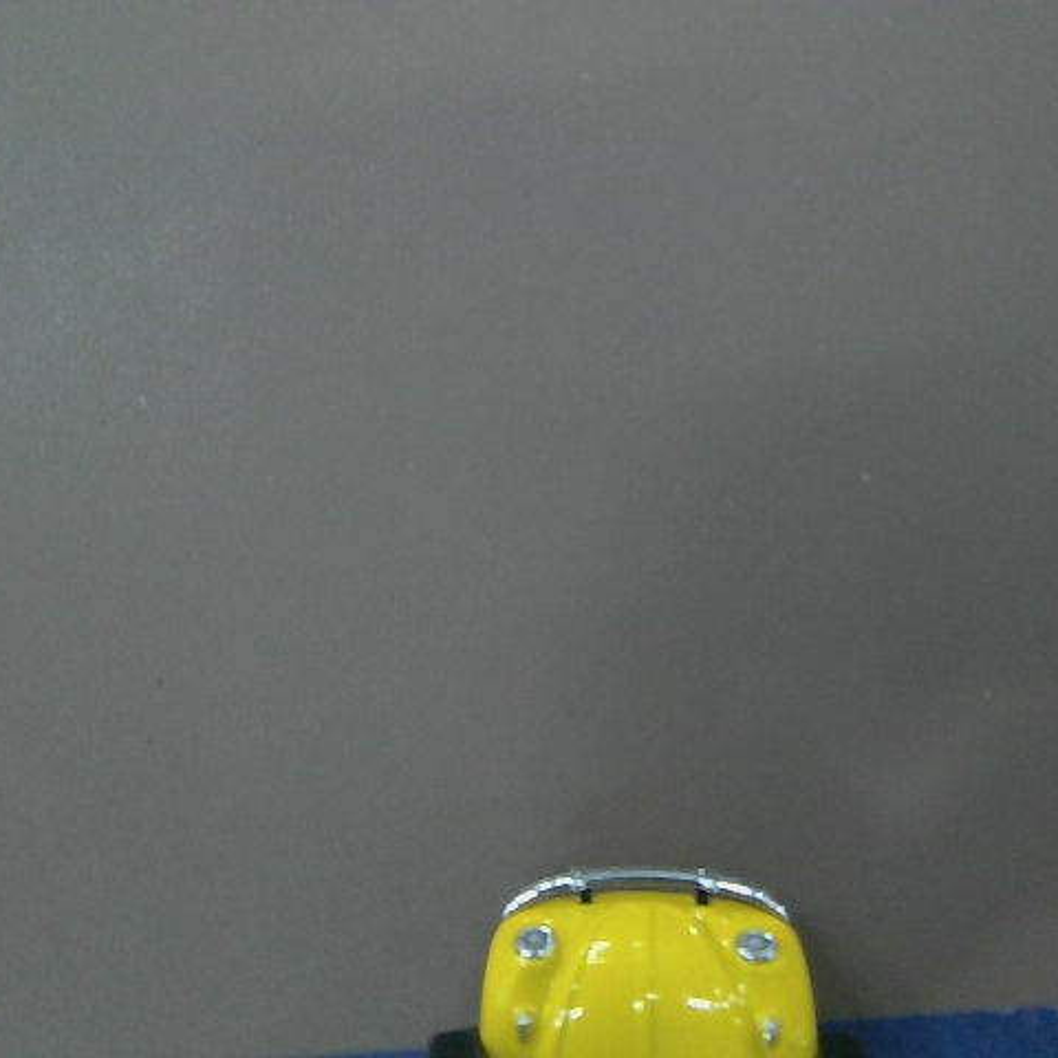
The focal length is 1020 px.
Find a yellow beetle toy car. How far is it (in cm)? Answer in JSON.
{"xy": [618, 959], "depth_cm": 13.7}
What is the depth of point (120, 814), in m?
0.175
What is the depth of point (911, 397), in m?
0.183
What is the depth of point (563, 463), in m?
0.183
